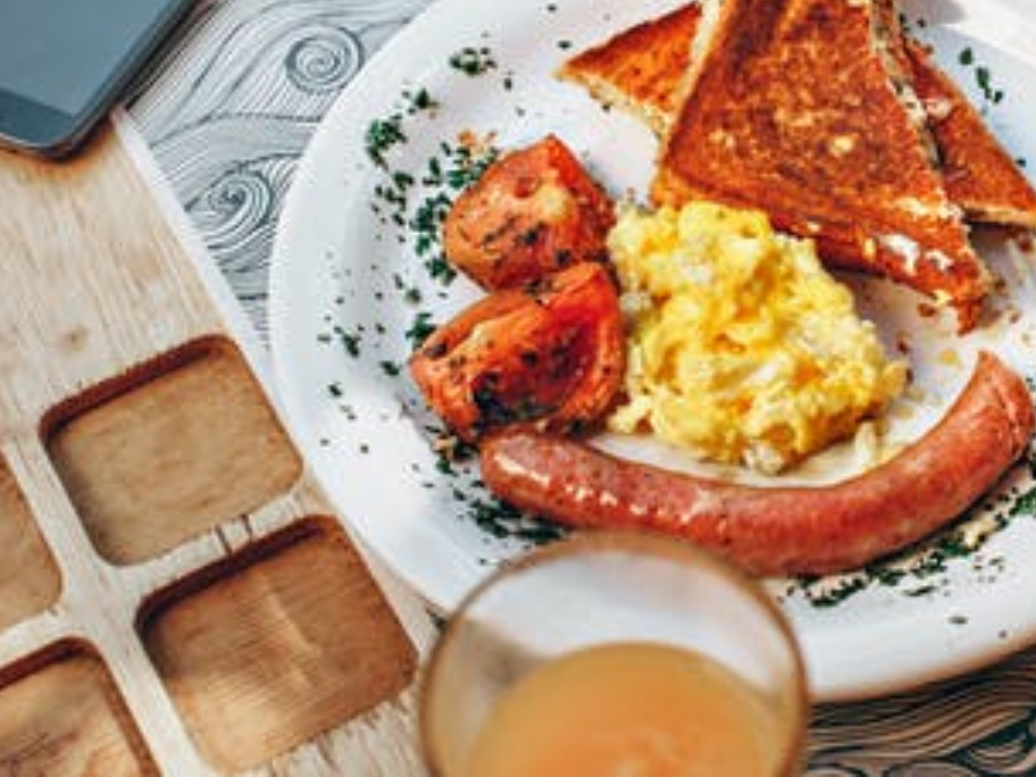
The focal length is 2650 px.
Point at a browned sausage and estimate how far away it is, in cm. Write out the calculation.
Position in the image: (782, 509)
Endpoints: (509, 502), (1020, 454)
Size in the image = √((1020 − 509)² + (502 − 454)²) = 513 px
Real size ≈ 12.6 cm
Distance from the camera = focal length × real size ÷ size in the image = 2650 × 12.6 ÷ 513 = 65.1 cm
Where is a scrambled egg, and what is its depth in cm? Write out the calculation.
Position in the image: (741, 339)
Endpoints: (611, 230), (853, 431)
Size in the image = √((853 − 611)² + (431 − 230)²) = 315 px
Real size ≈ 8.2 cm
Distance from the camera = focal length × real size ÷ size in the image = 2650 × 8.2 ÷ 315 = 69.0 cm
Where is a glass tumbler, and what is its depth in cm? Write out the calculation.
Position in the image: (615, 669)
Endpoints: (424, 676), (802, 666)
Size in the image = √((802 − 424)² + (676 − 666)²) = 378 px
Real size ≈ 7.9 cm
Distance from the camera = focal length × real size ÷ size in the image = 2650 × 7.9 ÷ 378 = 55.4 cm
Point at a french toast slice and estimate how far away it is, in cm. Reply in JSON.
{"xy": [816, 97], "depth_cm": 75.5}
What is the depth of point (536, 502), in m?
0.657
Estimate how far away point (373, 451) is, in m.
0.670
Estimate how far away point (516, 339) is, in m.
0.674
